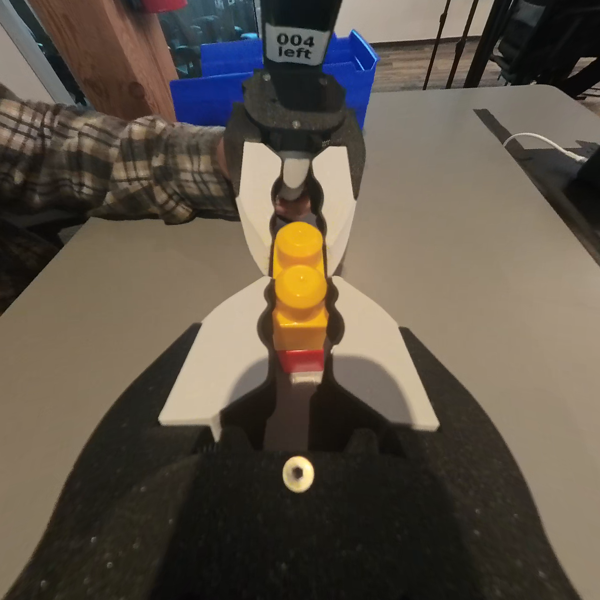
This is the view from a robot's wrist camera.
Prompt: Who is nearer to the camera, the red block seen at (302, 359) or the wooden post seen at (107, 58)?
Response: the red block

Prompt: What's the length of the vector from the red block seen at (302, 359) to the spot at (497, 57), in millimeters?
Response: 2739 mm

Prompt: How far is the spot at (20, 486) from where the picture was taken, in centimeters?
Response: 16.6 cm

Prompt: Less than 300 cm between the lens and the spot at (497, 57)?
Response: yes

